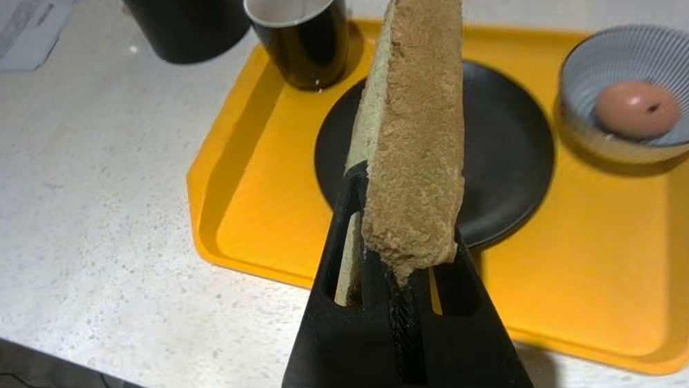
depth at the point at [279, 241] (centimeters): 38.9
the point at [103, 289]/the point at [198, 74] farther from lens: point at [198, 74]
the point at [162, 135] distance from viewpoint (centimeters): 47.8
